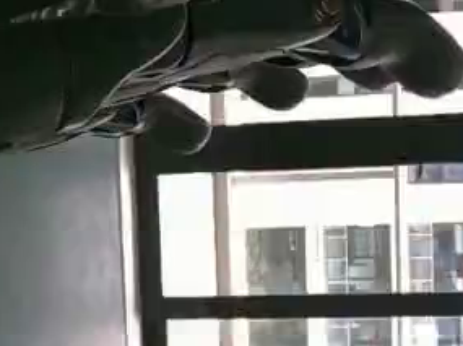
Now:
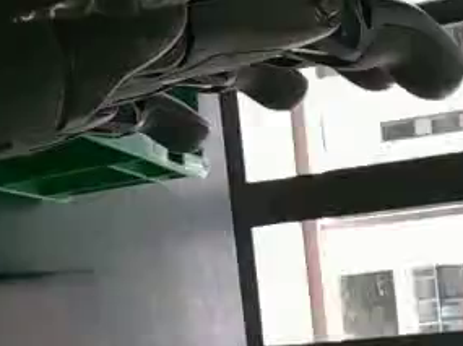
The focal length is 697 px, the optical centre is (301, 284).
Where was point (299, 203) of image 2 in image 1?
[212, 153]
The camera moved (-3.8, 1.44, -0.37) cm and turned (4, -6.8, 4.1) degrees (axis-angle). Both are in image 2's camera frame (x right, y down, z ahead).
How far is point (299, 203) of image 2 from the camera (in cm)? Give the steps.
Same point in image 1: (212, 153)
Lens distortion: small
With the camera's turn undone = (212, 153) rotated by (-4, 6.8, -4.1) degrees = (288, 207)
Disparity in x = 288 − 299 = -11 px
Pixels from centre = 288 − 301 = -13 px
Depth = (focal length × move right − pixels from centre × move ahead) / disparity = (697 × (-3.8) − (-13) × (-0.37)) / (-11) = (-2648.6 − 4.81) / (-11) = -2653.41 / (-11) = 241.2 cm
